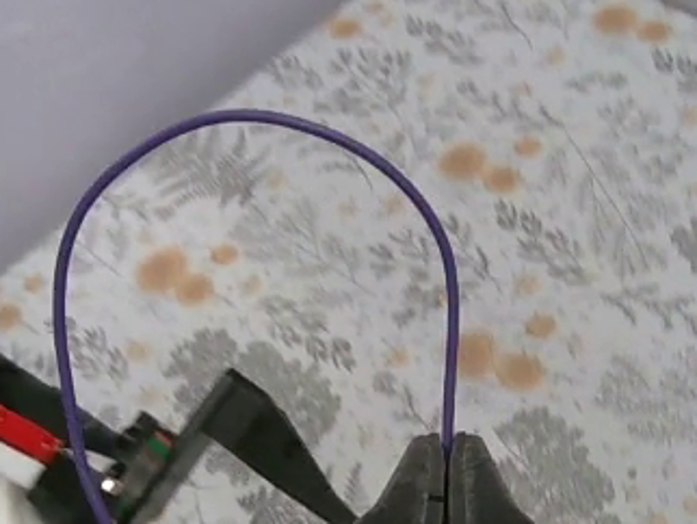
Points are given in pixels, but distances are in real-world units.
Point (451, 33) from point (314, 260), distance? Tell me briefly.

10.6 inches or so.

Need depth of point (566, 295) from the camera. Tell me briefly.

It's about 23.9 inches away.

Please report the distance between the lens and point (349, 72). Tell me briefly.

32.1 inches, roughly.

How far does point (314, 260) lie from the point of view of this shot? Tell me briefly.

Looks like 27.3 inches.

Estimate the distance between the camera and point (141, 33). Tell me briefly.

Point (141, 33) sits about 32.0 inches away.

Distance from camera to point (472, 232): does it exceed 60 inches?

no

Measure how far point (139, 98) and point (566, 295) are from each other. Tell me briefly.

It comes to 18.0 inches.

